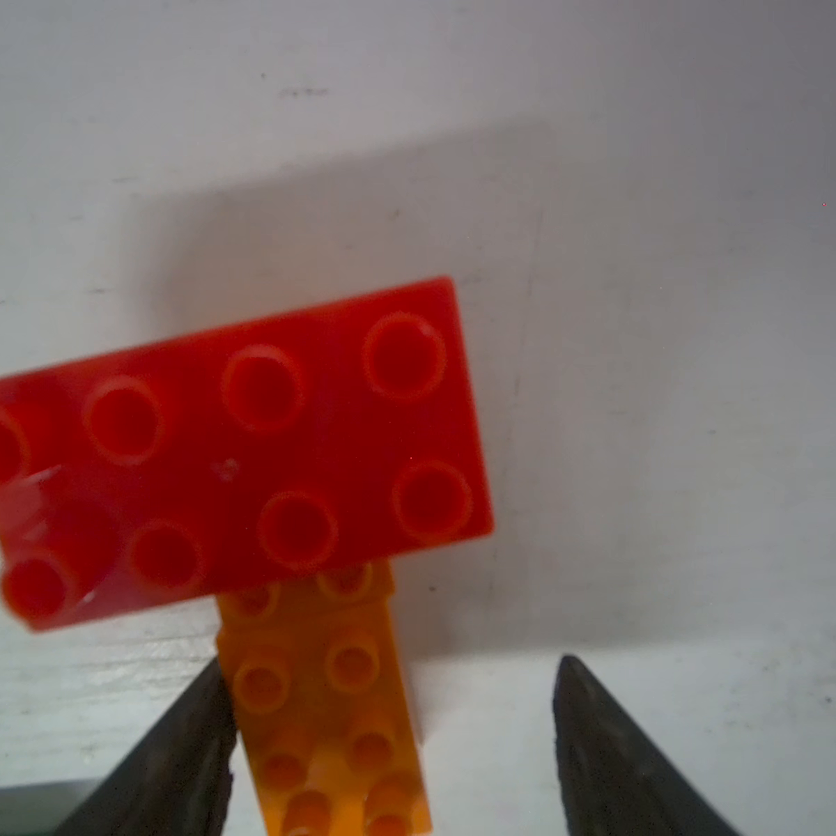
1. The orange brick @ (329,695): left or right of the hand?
For the orange brick @ (329,695), it's left.
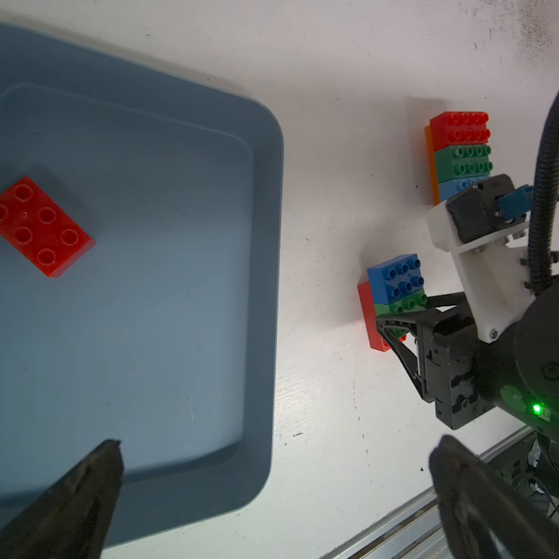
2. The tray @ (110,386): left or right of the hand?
For the tray @ (110,386), it's left.
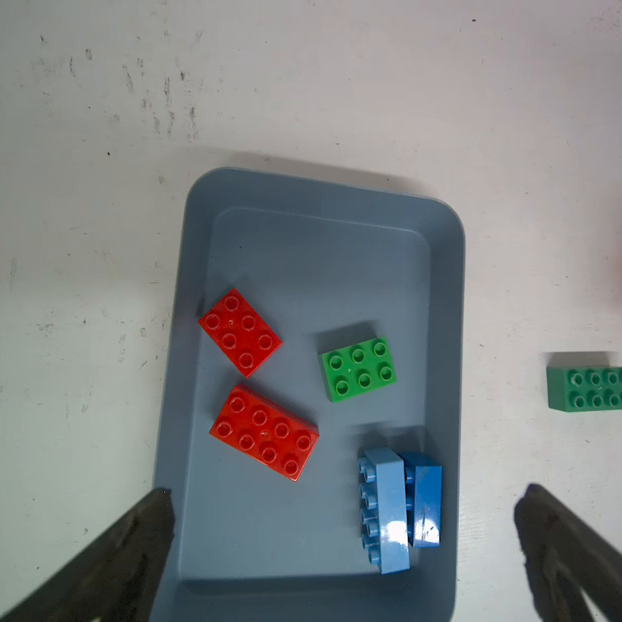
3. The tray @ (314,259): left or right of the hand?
For the tray @ (314,259), it's left.
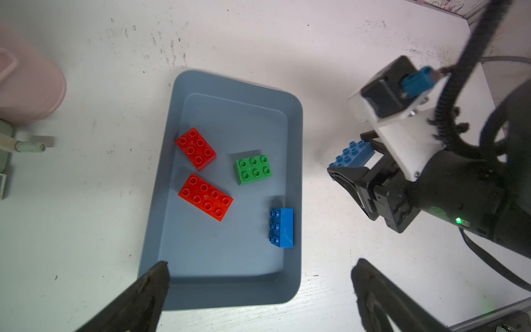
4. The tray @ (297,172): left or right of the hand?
For the tray @ (297,172), it's right.
